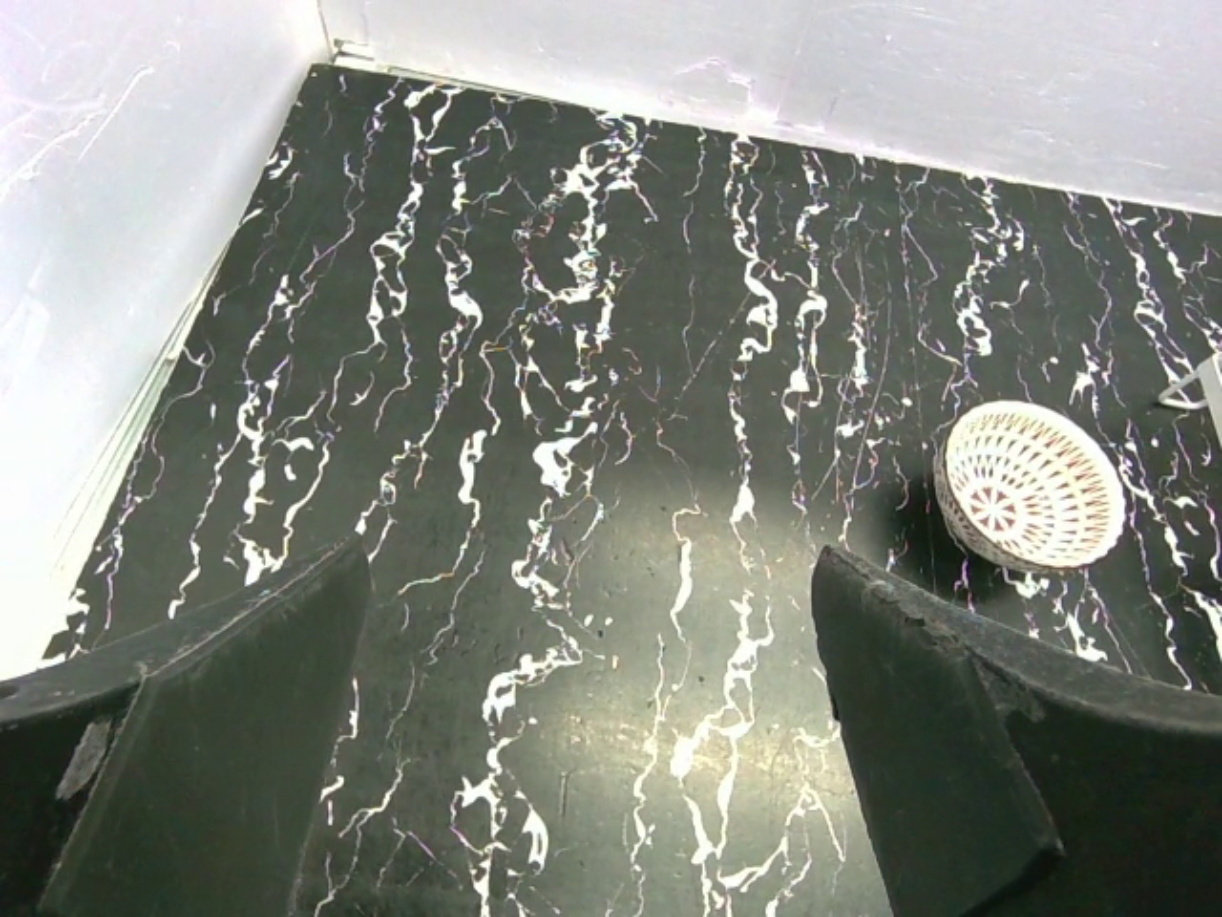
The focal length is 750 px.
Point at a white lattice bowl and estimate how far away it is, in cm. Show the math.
Position in the image: (1028, 488)
Edge pixels: (936, 487), (1119, 487)
Size in pixels = 1119 - 936 = 183 px
Real size: about 11.6 cm
Depth = focal length * real size / size in pixels = 750 * 11.6 / 183 = 47.5 cm
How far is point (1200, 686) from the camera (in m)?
0.458
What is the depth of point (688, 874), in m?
0.383
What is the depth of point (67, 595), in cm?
41.2
